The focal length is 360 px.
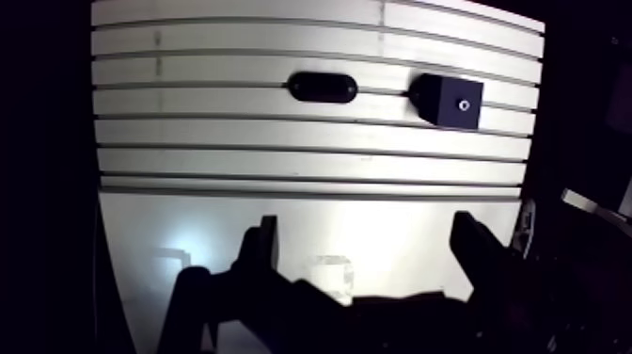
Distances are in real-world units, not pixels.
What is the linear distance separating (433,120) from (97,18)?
0.560 m

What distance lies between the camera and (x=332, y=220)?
60.7cm

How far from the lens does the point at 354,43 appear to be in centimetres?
52.2

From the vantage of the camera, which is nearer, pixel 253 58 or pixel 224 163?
pixel 253 58

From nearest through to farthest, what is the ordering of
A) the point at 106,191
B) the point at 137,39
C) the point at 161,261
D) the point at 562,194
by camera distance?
the point at 137,39, the point at 106,191, the point at 161,261, the point at 562,194

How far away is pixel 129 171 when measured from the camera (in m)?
0.567

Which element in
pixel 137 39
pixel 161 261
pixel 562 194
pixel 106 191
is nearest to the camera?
pixel 137 39

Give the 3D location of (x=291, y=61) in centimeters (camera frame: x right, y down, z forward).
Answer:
(-1.7, -18.0, 52.6)

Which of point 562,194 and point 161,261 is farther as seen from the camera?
point 562,194

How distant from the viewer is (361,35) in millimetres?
518

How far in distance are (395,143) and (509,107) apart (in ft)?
0.779

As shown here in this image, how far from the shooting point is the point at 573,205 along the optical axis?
178.3 cm

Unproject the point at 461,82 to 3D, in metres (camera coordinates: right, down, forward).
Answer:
(0.234, -0.145, 0.482)

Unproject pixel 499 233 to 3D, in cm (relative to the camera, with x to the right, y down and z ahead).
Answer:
(39.6, 10.5, 64.2)

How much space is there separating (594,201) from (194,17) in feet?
8.090

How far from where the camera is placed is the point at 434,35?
52.9 centimetres

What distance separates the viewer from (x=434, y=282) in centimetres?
67.1

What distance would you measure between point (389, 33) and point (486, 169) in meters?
0.307

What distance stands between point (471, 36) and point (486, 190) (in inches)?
11.33

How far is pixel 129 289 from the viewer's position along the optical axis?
63.0cm

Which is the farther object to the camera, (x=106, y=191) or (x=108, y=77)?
(x=106, y=191)

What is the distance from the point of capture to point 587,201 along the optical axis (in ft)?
5.834

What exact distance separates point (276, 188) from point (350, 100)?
0.187 metres
